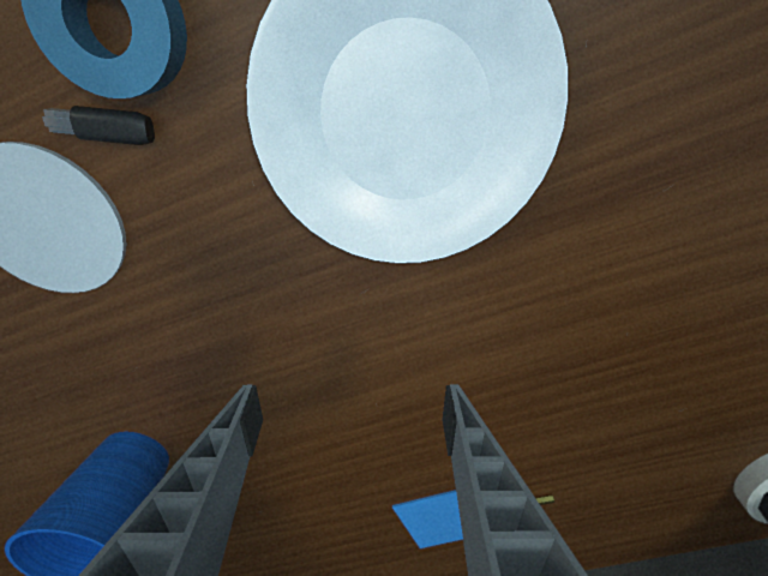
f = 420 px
What's the left-right separation from the fingertips to the tile? Answer in cm. -> 6 to the right
How should I move, left or right, to get my gripper in line with the plate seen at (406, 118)? -> right
Do I correct left or right to get aligned with the plug? -> left
